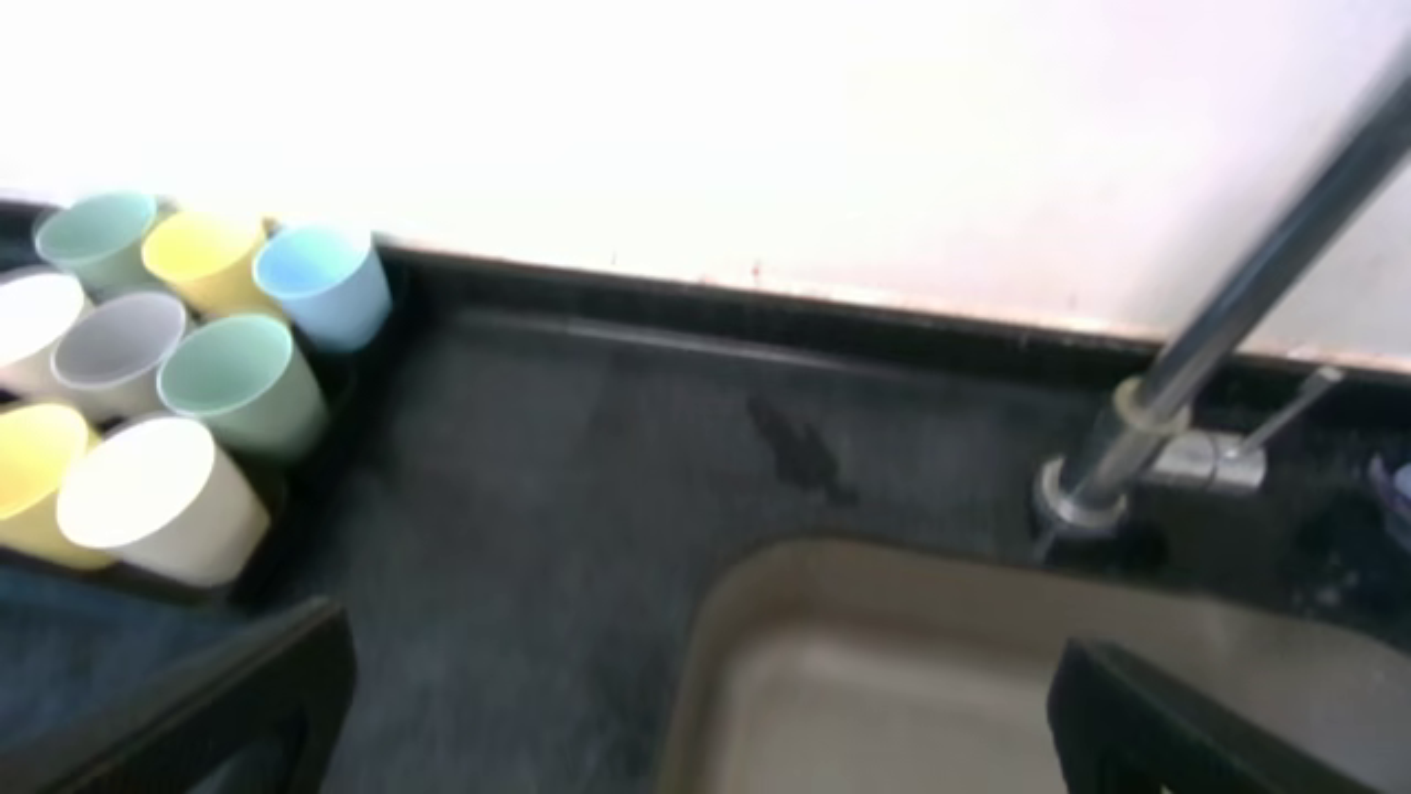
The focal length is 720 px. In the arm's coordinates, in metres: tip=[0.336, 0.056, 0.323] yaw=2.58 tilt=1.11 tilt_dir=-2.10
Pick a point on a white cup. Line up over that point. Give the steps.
White cup: at (159, 503)
Spot straight below the gripper: below the image
Error right in the image ~ -0.302 m
Error up in the image ~ 0.138 m
Image right, in the arm's axes = (cos(yaw), sin(yaw)) = (cos(2.58), sin(2.58)) = (-0.846, 0.533)
Image up, in the arm's axes = (-sin(yaw), cos(yaw)) = (-0.533, -0.846)
Move = error right * image right + error up * image up = -0.302 * (-0.846, 0.533) + 0.138 * (-0.533, -0.846) = (0.182, -0.278) m
Target = tip + move = (0.336, 0.056) + (0.182, -0.278) = (0.518, -0.222) m
Length of the move = sqrt(0.182**2 + (-0.278)**2) = 0.332 m
Already lined up (within 0.02 m)? 0.332 >= 0.02, so no
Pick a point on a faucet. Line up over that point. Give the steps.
Faucet: at (1143, 448)
Spot straight below the gripper: below the image
Error right in the image ~ 0.217 m
Error up in the image ~ 0.179 m
Image right, in the arm's axes = (cos(yaw), sin(yaw)) = (cos(2.58), sin(2.58)) = (-0.846, 0.533)
Image up, in the arm's axes = (-sin(yaw), cos(yaw)) = (-0.533, -0.846)
Move = error right * image right + error up * image up = 0.217 * (-0.846, 0.533) + 0.179 * (-0.533, -0.846) = (-0.279, -0.036) m
Target = tip + move = (0.336, 0.056) + (-0.279, -0.036) = (0.057, 0.020) m
Length of the move = sqrt((-0.279)**2 + (-0.036)**2) = 0.281 m
Already lined up (within 0.02 m)? 0.281 >= 0.02, so no
